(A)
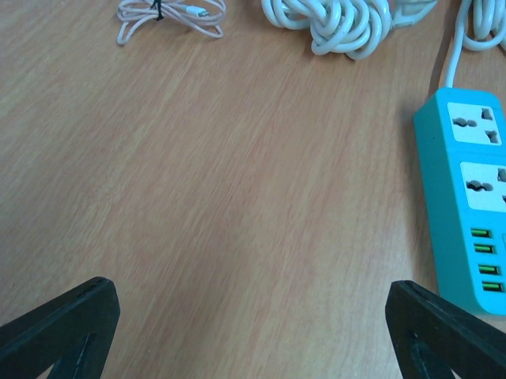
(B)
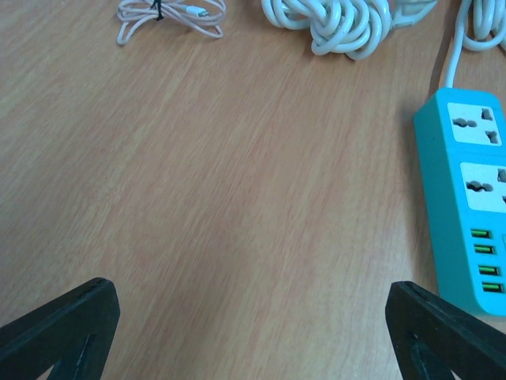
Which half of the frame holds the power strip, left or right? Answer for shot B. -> right
